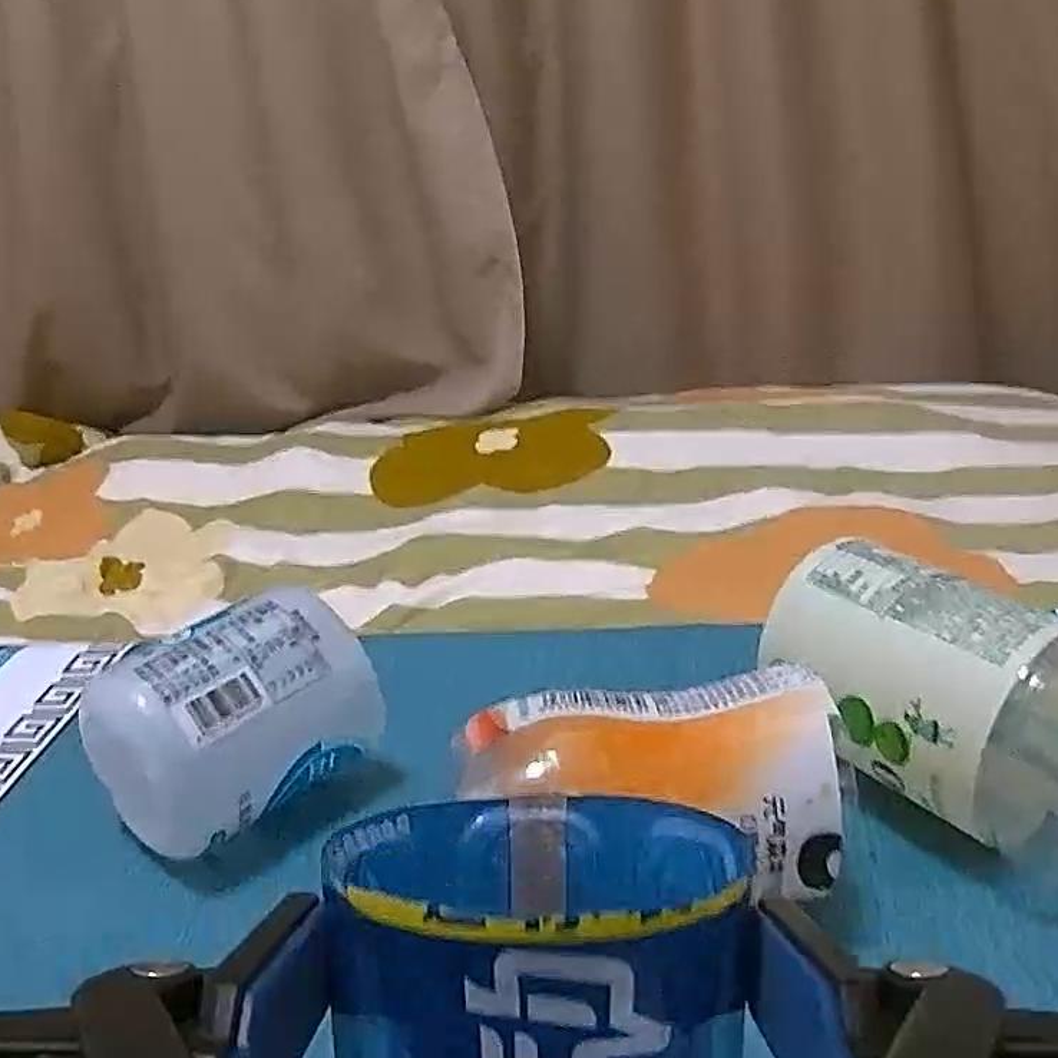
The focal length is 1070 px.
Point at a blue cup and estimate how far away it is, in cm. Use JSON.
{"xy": [542, 972], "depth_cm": 11.3}
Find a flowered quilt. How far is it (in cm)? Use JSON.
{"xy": [558, 512], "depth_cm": 103.2}
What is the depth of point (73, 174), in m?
1.372
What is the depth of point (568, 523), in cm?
100.6
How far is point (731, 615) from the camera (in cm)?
82.2
